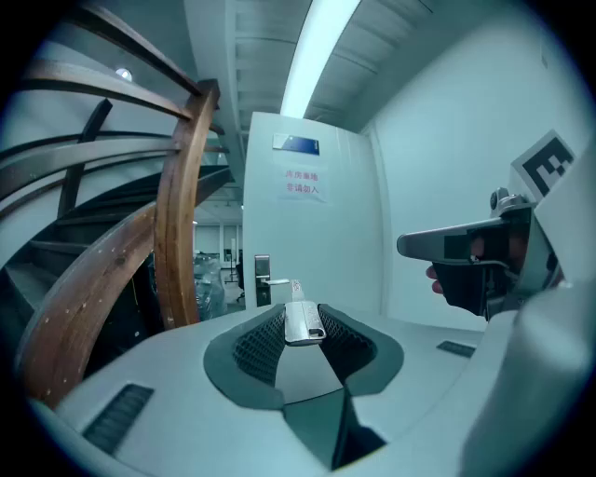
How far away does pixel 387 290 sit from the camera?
0.808 meters

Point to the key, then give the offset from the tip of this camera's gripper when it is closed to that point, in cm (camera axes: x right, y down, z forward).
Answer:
[303, 320], offset (-0.6, 0.5, -1.9)

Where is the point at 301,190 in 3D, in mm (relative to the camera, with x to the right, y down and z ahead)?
(8, -247, 714)

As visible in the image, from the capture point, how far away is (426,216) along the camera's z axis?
580 mm

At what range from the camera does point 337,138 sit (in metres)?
0.801

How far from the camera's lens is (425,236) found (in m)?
0.116

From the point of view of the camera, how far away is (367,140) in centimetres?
88.0

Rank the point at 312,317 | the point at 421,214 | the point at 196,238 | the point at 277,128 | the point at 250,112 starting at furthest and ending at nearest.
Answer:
the point at 196,238, the point at 250,112, the point at 277,128, the point at 421,214, the point at 312,317

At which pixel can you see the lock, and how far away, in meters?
(264, 279), 0.637 meters

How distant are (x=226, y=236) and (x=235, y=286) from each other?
1361 millimetres

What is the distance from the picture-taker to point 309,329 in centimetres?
8.3

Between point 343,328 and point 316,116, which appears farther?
point 316,116

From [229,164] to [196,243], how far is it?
8.534 ft

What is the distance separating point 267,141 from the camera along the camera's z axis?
671mm

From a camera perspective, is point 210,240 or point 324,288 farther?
point 210,240

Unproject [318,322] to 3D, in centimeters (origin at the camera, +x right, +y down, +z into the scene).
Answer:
(1.3, 5.9, 8.8)

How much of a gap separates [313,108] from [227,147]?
39.96 inches

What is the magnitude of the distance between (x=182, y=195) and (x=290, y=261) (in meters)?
0.607

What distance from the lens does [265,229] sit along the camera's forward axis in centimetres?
65.8
